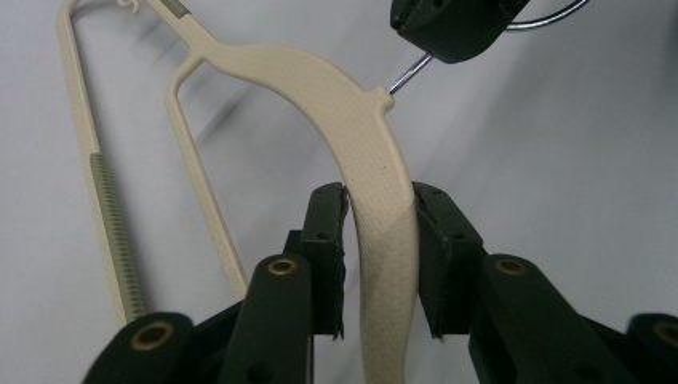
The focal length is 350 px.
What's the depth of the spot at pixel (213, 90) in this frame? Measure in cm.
Its depth is about 18.1 centimetres.
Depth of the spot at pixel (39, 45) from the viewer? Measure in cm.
Its depth is about 21.1 centimetres.
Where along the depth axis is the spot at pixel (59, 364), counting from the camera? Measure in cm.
Approximately 13.4 centimetres.
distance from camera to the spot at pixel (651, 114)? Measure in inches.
It's about 5.8 inches away.
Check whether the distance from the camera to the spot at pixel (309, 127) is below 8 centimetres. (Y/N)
N
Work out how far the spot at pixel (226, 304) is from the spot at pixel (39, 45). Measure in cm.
20.8 centimetres or so.
